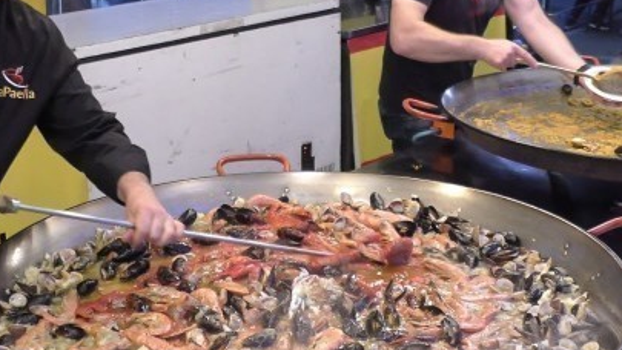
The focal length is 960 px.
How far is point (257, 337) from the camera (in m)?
1.689
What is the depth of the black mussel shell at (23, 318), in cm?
176.0
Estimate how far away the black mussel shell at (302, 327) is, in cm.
173.1
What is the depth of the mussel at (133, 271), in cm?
198.1
